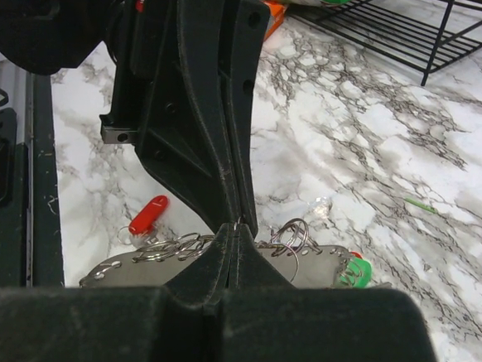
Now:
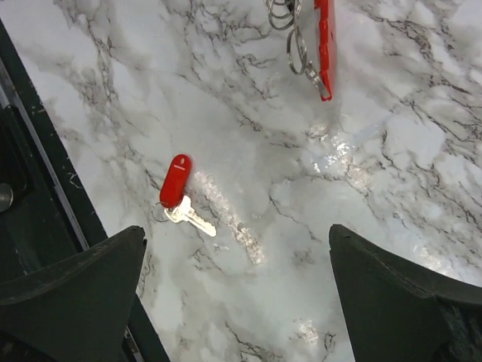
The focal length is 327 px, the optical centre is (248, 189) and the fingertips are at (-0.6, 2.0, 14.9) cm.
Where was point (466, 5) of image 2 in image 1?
[389, 141]
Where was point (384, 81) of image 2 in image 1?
[333, 172]
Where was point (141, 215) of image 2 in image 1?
[105, 238]
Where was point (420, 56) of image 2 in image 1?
[358, 162]
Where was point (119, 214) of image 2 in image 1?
[83, 235]
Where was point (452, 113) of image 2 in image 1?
[380, 199]
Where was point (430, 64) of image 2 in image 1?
[365, 167]
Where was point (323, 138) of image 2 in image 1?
[282, 202]
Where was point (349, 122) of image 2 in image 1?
[305, 194]
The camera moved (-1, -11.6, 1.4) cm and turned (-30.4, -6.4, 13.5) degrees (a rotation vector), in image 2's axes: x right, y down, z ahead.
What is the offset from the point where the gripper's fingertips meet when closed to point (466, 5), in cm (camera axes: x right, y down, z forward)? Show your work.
Same point in image 1: (389, 141)
Lens distortion: small
Corrected for the turn = (389, 141) rotated by (30.4, 6.4, -13.5) degrees = (442, -140)
Shift in y = -140 - 5 = -145 px
Pixels from centre = -140 - 189 = -329 px
Depth = (focal length * move down - pixels from centre * move ahead) / shift = (327 * (-11.6) - (-329) * 1.4) / (-145) = (-3793.2 - (-460.6)) / (-145) = -3332.6 / (-145) = 23.0 cm
Right of the camera ≈ 15.6 cm
Down from the camera ≈ -13.2 cm
From the fingertips = (right, down, depth) - fingertips = (15.6, -13.2, 23.0) - (-0.6, 2.0, 14.9) = (16.2, -15.2, 8.1) cm
Between the fingers? no
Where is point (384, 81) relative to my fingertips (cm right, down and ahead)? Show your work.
Same point in image 1: (333, 172)
Lens distortion: small
Corrected for the turn = (333, 172) rotated by (30.4, 6.4, -13.5) degrees = (365, -63)
Shift in y = -63 - 81 = -144 px
Pixels from centre = -63 - 189 = -252 px
Depth = (focal length * move down - pixels from centre * move ahead) / shift = (327 * (-11.6) - (-252) * 1.4) / (-144) = (-3793.2 - (-352.8)) / (-144) = -3440.4 / (-144) = 23.9 cm
Right of the camera ≈ 10.1 cm
Down from the camera ≈ -8.0 cm
From the fingertips = (right, down, depth) - fingertips = (10.1, -8.0, 23.9) - (-0.6, 2.0, 14.9) = (10.7, -10.0, 9.0) cm
Between the fingers? no
